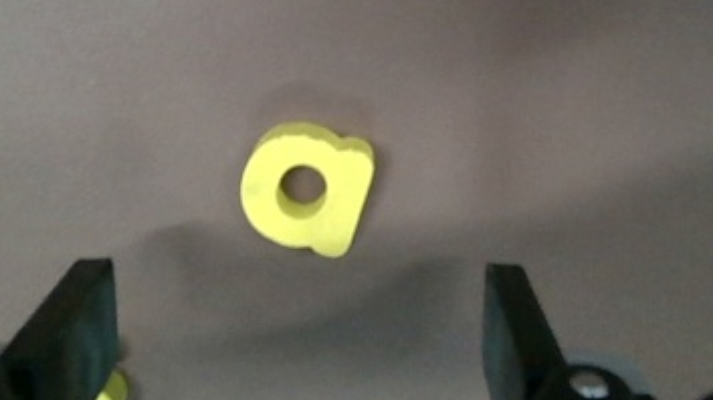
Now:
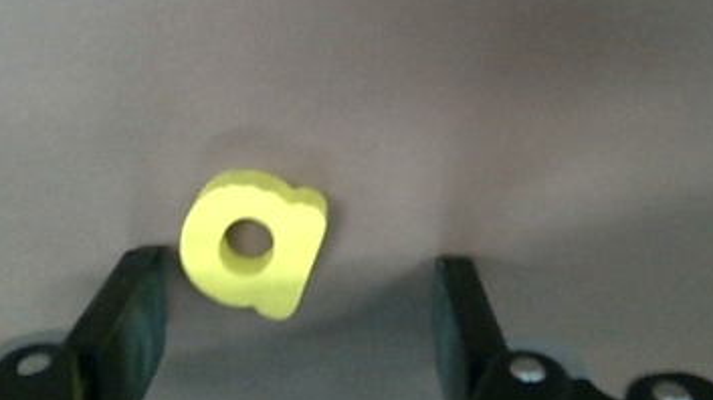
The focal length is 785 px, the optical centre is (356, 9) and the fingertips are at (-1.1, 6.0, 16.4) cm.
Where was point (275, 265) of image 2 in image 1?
[328, 208]
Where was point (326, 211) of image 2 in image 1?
[372, 156]
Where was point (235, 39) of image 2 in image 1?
[282, 2]
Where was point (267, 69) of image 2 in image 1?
[313, 28]
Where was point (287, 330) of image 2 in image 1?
[340, 271]
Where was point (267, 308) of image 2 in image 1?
[322, 247]
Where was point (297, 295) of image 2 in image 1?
[350, 235]
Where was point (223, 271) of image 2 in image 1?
[280, 215]
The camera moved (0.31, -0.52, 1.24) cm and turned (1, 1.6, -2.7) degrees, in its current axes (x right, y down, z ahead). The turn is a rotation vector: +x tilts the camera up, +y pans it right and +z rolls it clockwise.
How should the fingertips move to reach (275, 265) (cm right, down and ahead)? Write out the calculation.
Match in image 1: (328, 208)
Lens distortion: small
Without the rotation = (328, 208) rotated by (-1, -1.6, 2.7) degrees = (296, 221)
Parallax in y = 221 − 265 = -44 px
Pixels from centre = 221 − 9 = 212 px
Depth = (focal length × move down − pixels from centre × move ahead) ÷ parallax = (785 × (-0.52) − 212 × 1.24) ÷ (-44) = (-408.2 − 262.88) ÷ (-44) = -671.08 ÷ (-44) = 15.3 cm
Right of the camera = (x − centre x) × depth ÷ focal length = (275 − 356) × 15.3 ÷ 785 = -1.6 cm
Down from the camera = (y − centre y) × depth ÷ focal length = (265 − 9) × 15.3 ÷ 785 = 5.0 cm
From the fingertips = (right, down, depth) − fingertips = (-1.6, 5.0, 15.3) − (-1.1, 6.0, 16.4) = (-0.5, -1.0, -1.1) cm
Would the fingertips close on that exact spot? maybe
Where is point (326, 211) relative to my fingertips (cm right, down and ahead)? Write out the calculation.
Match in image 1: (372, 156)
Lens distortion: small
Without the rotation = (372, 156) rotated by (-1, -1.6, 2.7) degrees = (343, 170)
Parallax in y = 170 − 211 = -41 px
Pixels from centre = 170 − 9 = 161 px
Depth = (focal length × move down − pixels from centre × move ahead) ÷ parallax = (785 × (-0.52) − 161 × 1.24) ÷ (-41) = (-408.2 − 199.64) ÷ (-41) = -607.84 ÷ (-41) = 14.8 cm
Right of the camera = (x − centre x) × depth ÷ focal length = (326 − 356) × 14.8 ÷ 785 = -0.6 cm
Down from the camera = (y − centre y) × depth ÷ focal length = (211 − 9) × 14.8 ÷ 785 = 3.8 cm
From the fingertips = (right, down, depth) − fingertips = (-0.6, 3.8, 14.8) − (-1.1, 6.0, 16.4) = (0.5, -2.2, -1.6) cm
Would the fingertips close on that exact spot? no
